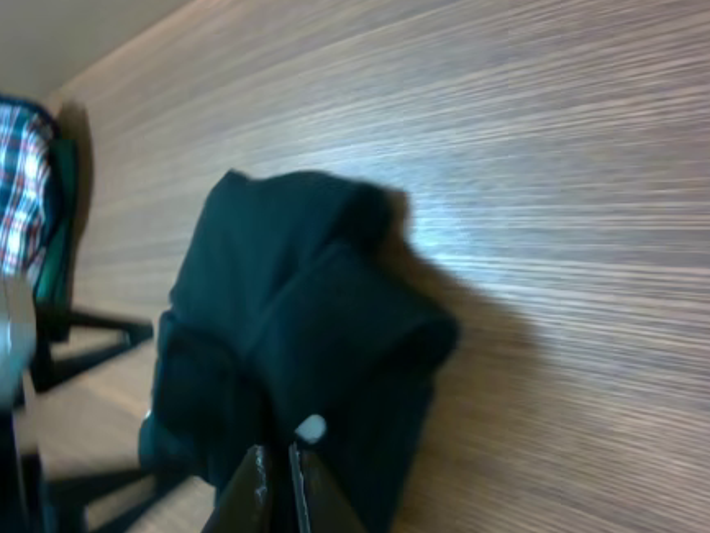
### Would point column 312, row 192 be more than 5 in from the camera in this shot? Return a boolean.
True

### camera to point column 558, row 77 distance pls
About 9.7 in

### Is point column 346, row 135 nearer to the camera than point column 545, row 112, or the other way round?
Point column 545, row 112

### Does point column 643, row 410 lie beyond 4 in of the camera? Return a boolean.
True

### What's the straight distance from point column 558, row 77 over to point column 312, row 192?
About 5.0 in

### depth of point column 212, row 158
About 16.5 in

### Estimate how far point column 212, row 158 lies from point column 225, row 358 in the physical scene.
About 7.8 in

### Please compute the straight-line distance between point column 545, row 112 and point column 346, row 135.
About 4.7 in

